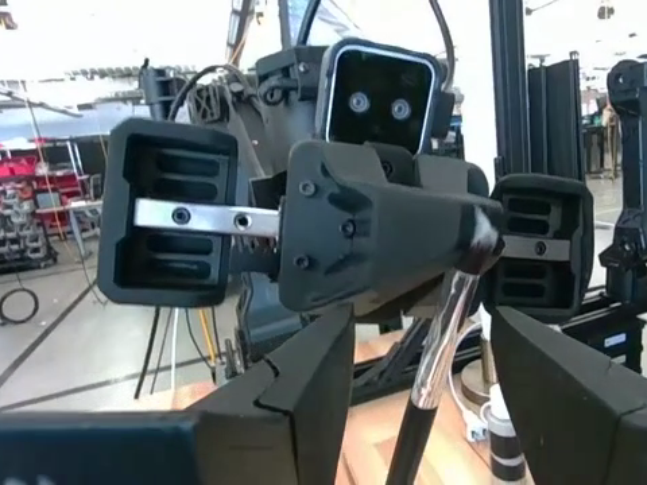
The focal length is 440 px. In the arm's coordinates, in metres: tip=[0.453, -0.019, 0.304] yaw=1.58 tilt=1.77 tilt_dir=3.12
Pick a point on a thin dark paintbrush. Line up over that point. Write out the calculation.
Thin dark paintbrush: at (437, 363)
Going straight down, the gripper lands at: (424, 322)
Gap right in the image: about 0.002 m
Gap up in the image: about 0.002 m
Image right, in the arm's axes = (cos(yaw), sin(yaw)) = (cos(1.58), sin(1.58)) = (-0.009, 1.000)
Image up, in the arm's axes = (-sin(yaw), cos(yaw)) = (-1.000, -0.009)
Move = gap right * image right + gap up * image up = 0.002 * (-0.009, 1.000) + 0.002 * (-1.000, -0.009) = (-0.002, 0.002) m
Goal = tip + move = (0.453, -0.019) + (-0.002, 0.002) = (0.451, -0.017) m
Distance to move = sqrt((-0.002)^2 + 0.002^2) = 0.003 m
Lined up before moving (within 0.02 m)? 0.003 < 0.02, so yes
